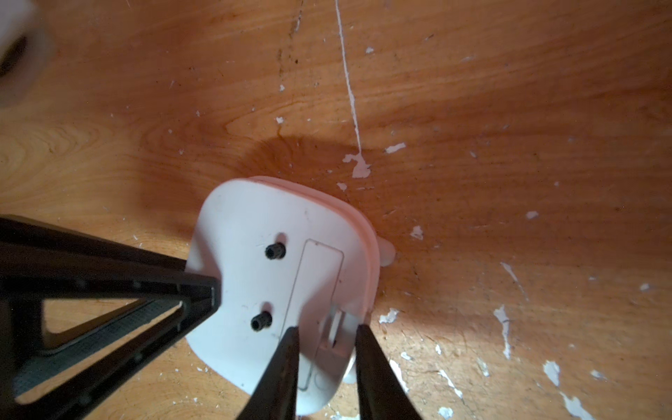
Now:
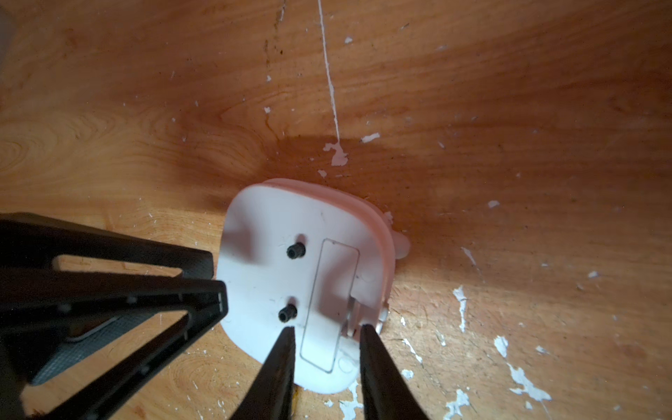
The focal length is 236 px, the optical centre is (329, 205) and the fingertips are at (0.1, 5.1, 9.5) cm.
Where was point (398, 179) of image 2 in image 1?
[428, 191]
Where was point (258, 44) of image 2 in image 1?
[271, 53]
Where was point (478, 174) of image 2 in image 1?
[514, 184]
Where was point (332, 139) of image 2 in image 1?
[353, 150]
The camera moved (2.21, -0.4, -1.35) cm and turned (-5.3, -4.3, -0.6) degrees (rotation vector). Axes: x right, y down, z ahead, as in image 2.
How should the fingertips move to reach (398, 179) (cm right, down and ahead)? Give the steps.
Same point in image 1: (428, 191)
Lens distortion: small
Corrected for the turn = (428, 191) rotated by (5.3, 4.3, 0.6) degrees = (451, 169)
Parallax in x = 451 - 398 = 53 px
Pixels from centre = 451 - 329 = 122 px
Depth = (focal length * move right - pixels from centre * move ahead) / parallax = (236 * 2.21 - 122 * (-1.35)) / 53 = (521.56 - (-164.7)) / 53 = 686.26 / 53 = 12.9 cm
Right of the camera = (x - centre x) * depth / focal length = (398 - 329) * 12.9 / 236 = 3.8 cm
Down from the camera = (y - centre y) * depth / focal length = (179 - 205) * 12.9 / 236 = -1.4 cm
From the fingertips = (right, down, depth) - fingertips = (3.8, -1.4, 12.9) - (0.1, 5.1, 9.5) = (3.7, -6.5, 3.4) cm
Would the fingertips close on that exact spot? no
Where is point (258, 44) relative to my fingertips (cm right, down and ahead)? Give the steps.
Same point in image 1: (271, 53)
Lens distortion: small
Corrected for the turn = (271, 53) rotated by (5.3, 4.3, 0.6) degrees = (288, 22)
Parallax in x = 288 - 258 = 30 px
Pixels from centre = 288 - 329 = -41 px
Depth = (focal length * move right - pixels from centre * move ahead) / parallax = (236 * 2.21 - (-41) * (-1.35)) / 30 = (521.56 - 55.35) / 30 = 466.21 / 30 = 15.5 cm
Right of the camera ≈ -4.7 cm
Down from the camera ≈ -9.8 cm
From the fingertips = (right, down, depth) - fingertips = (-4.7, -9.8, 15.5) - (0.1, 5.1, 9.5) = (-4.8, -14.9, 6.0) cm
Would the fingertips close on that exact spot? no
